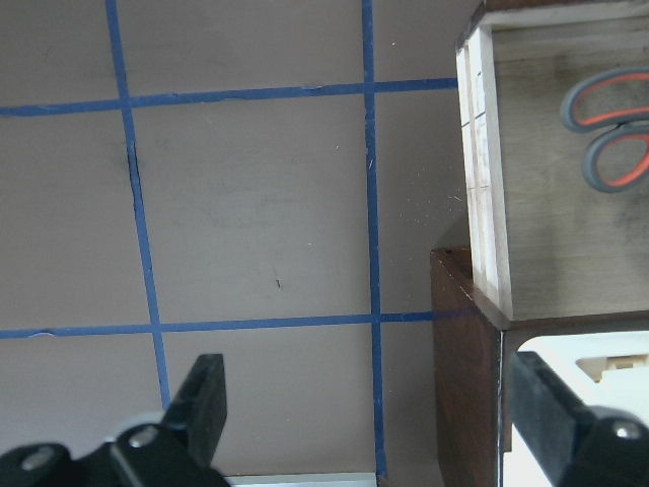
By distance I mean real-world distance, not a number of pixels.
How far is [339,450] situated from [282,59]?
0.420 m

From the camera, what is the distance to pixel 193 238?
1.591 ft

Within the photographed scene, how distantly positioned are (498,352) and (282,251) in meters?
0.261

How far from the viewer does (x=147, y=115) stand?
46.0 centimetres

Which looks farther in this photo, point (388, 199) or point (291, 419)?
point (291, 419)

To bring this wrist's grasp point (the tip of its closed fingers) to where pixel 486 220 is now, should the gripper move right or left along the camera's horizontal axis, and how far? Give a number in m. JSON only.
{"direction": "right", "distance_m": 0.094}

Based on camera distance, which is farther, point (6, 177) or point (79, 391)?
point (79, 391)

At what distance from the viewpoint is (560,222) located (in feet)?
1.183

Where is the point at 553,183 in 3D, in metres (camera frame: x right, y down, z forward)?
(0.167, -0.045, 0.359)

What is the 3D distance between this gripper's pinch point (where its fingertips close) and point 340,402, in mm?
386

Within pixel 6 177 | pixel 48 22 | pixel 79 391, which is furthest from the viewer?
pixel 79 391

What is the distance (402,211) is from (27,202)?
0.379 m

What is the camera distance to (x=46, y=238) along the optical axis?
0.488 meters

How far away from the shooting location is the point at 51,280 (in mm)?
497

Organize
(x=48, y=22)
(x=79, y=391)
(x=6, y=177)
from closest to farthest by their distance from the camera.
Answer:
(x=48, y=22)
(x=6, y=177)
(x=79, y=391)

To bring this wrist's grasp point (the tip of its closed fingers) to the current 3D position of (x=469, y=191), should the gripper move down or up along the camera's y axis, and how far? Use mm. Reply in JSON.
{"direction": "up", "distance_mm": 77}

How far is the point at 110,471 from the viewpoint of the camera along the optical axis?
3.58 inches

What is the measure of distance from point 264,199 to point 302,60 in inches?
5.42

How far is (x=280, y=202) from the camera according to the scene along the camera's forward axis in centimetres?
47.6

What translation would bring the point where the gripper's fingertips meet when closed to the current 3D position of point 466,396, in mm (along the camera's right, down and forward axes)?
(92, 80, 206)

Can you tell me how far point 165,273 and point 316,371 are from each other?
19.1cm

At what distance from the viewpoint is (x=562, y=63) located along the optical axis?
349 mm

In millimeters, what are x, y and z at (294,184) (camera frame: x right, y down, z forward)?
(-38, -58, 472)

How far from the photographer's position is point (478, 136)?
32.4cm

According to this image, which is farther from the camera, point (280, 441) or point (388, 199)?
point (280, 441)

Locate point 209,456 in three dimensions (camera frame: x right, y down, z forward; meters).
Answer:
(-0.033, 0.057, 0.127)

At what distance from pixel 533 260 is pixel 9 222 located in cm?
50.2
